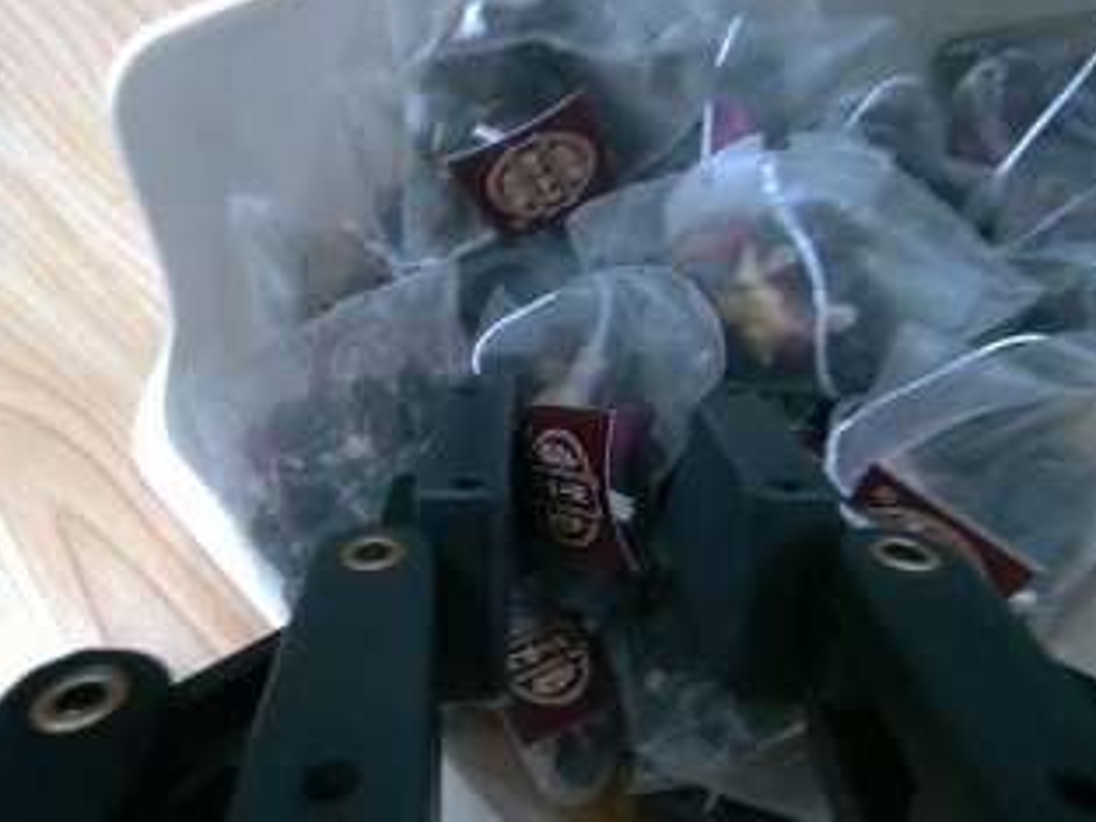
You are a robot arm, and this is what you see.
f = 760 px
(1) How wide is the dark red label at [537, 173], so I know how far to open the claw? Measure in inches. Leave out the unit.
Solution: 0.7
